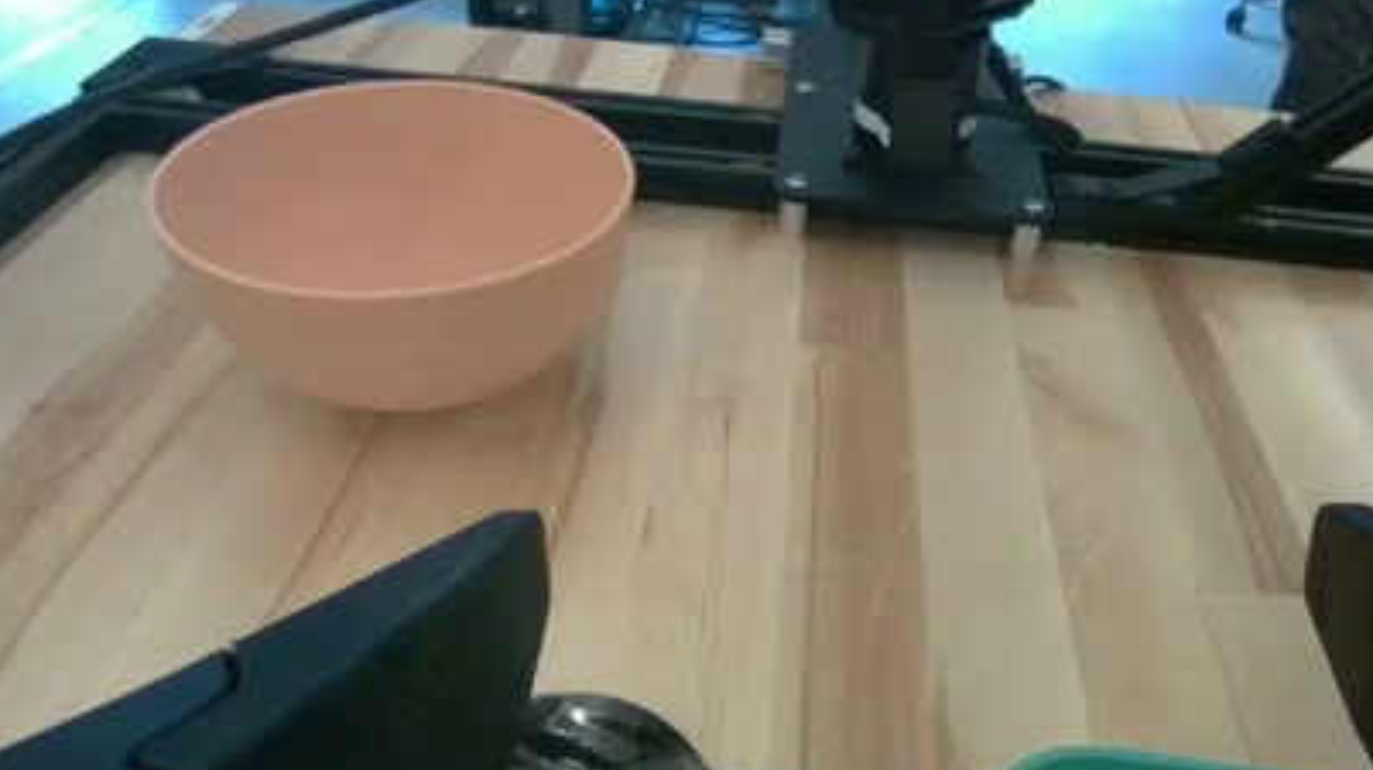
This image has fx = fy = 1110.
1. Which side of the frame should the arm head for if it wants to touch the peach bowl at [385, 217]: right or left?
Left
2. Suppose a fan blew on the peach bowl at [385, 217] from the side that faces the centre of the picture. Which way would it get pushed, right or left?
Left
